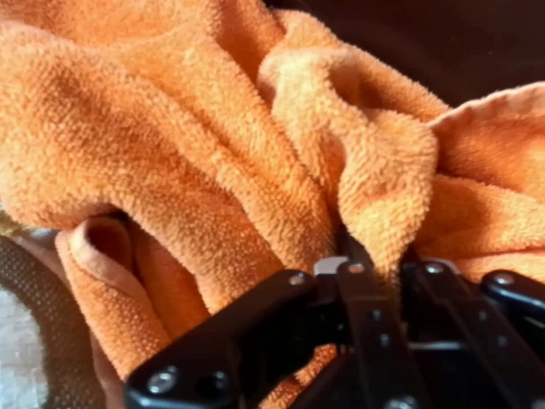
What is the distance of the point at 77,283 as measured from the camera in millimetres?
151

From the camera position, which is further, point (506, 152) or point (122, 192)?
point (506, 152)

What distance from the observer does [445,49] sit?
6.84 inches

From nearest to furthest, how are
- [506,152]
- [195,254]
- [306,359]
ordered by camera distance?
[306,359] < [195,254] < [506,152]

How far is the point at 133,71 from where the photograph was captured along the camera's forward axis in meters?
0.157

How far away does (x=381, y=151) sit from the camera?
0.137 m

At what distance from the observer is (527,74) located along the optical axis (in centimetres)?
16.0

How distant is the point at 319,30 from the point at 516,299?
130mm

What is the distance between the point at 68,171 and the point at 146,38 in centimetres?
6.4

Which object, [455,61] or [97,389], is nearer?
[97,389]

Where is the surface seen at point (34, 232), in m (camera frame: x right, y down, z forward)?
(-0.100, 0.012, 0.180)

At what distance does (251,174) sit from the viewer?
14.7cm

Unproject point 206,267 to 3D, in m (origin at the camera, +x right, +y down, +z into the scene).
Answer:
(-0.023, 0.022, 0.145)

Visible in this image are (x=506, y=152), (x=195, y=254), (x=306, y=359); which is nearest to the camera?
(x=306, y=359)

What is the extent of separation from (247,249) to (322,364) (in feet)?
0.150

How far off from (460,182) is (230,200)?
0.092 metres

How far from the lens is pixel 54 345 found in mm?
153

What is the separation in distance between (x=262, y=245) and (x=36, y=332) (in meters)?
0.087

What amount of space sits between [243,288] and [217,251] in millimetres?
16

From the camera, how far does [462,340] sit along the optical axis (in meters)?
0.088

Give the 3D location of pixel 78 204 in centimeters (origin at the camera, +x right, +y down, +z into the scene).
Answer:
(-6.5, 0.0, 14.2)

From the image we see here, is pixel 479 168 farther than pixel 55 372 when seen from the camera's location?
Yes

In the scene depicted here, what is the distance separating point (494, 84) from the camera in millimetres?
169
